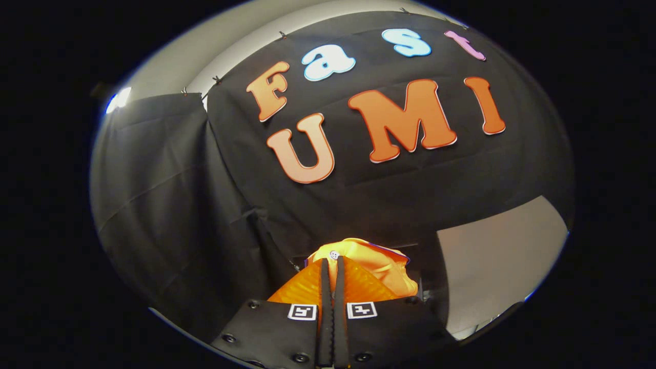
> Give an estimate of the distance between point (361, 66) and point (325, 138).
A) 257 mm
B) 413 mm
B) 413 mm
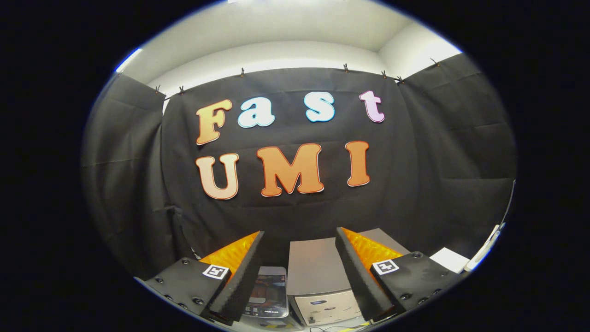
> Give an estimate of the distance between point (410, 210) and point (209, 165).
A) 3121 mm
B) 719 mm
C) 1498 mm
C) 1498 mm
